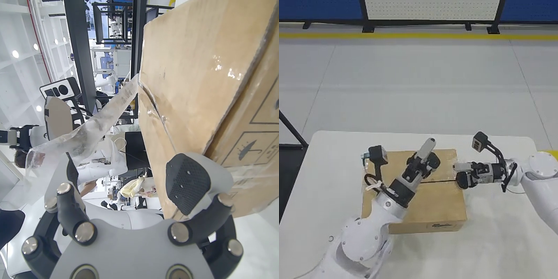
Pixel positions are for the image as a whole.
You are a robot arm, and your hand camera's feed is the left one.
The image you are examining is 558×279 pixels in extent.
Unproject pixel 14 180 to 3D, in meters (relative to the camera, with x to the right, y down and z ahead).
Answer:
(-3.330, 1.097, 3.211)

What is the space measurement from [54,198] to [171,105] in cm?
14.2

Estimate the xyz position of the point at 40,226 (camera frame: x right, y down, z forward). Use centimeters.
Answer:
(-5.6, 4.9, 6.9)

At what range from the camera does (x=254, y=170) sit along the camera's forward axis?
11.3 centimetres

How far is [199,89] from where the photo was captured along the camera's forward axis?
9.9 cm

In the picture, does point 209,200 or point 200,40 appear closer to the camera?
point 209,200

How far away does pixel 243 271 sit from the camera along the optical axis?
0.748 ft

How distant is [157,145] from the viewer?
0.215 meters

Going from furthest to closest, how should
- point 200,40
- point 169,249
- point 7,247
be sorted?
point 7,247, point 200,40, point 169,249

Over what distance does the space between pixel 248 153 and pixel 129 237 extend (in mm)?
104

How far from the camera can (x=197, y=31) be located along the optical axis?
0.318 ft

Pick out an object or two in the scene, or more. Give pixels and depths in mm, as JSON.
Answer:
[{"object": "umbrella pictogram", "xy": [248, 148], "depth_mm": 93}]

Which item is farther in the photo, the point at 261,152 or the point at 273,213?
the point at 273,213

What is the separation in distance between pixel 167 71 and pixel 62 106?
0.495 feet

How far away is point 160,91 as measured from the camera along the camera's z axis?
0.189 meters

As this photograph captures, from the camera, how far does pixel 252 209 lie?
183 millimetres

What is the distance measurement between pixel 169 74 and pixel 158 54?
0.059 m

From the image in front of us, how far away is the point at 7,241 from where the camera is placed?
0.360 metres
